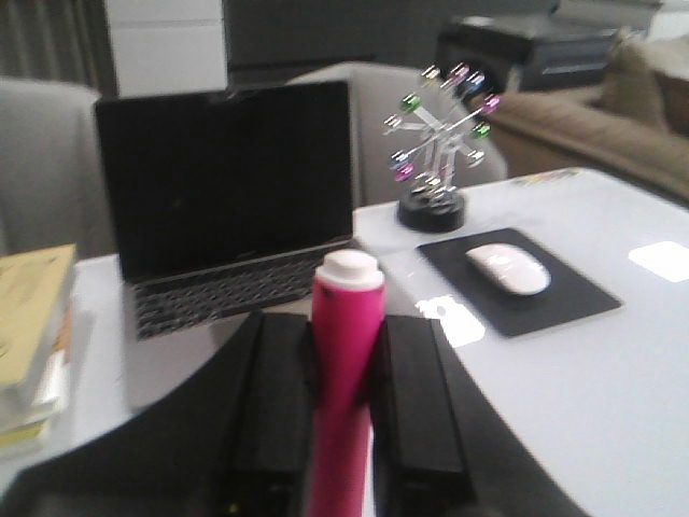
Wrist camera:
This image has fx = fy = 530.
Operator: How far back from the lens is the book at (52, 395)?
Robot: 16.9 inches
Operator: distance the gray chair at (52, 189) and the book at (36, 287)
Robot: 17.5 inches
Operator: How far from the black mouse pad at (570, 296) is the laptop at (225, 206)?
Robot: 16.5 inches
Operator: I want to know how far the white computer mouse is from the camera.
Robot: 24.8 inches
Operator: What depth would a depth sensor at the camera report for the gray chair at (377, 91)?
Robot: 38.8 inches
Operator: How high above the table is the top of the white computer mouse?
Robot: 1.0 inches
